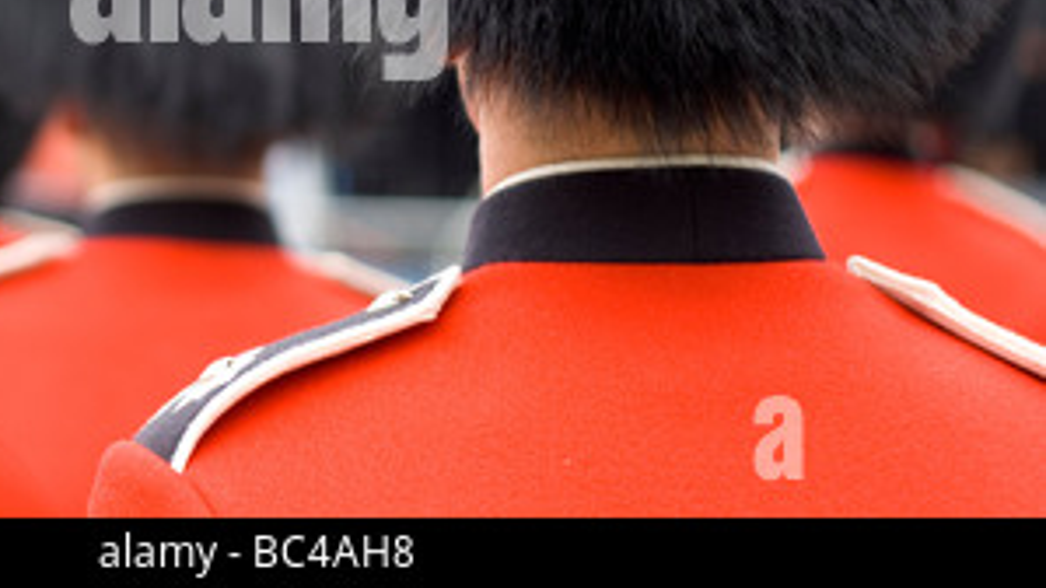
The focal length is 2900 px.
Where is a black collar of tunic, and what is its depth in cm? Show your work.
Pixel: (645, 218)
Opposite edges: (474, 222), (806, 218)
Size in pixels = √((806 − 474)² + (222 − 218)²) = 332 px
True size ≈ 14.8 cm
Distance = focal length × true size / size in pixels = 2900 × 14.8 / 332 = 129.3 cm
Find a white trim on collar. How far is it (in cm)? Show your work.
Pixel: (638, 169)
Opposite edges: (488, 194), (774, 162)
Size in pixels = √((774 − 488)² + (194 − 162)²) = 288 px
True size ≈ 13.0 cm
Distance = focal length × true size / size in pixels = 2900 × 13.0 / 288 = 130.9 cm
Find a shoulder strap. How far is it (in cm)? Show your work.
Pixel: (285, 362)
Opposite edges: (138, 439), (460, 274)
Size in pixels = √((460 − 138)² + (439 − 274)²) = 362 px
True size ≈ 16.1 cm
Distance = focal length × true size / size in pixels = 2900 × 16.1 / 362 = 129.0 cm
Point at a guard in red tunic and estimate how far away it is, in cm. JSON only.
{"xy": [127, 103], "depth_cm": 205.1}
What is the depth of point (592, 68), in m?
1.31
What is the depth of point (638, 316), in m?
1.27
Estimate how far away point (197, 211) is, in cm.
192.2
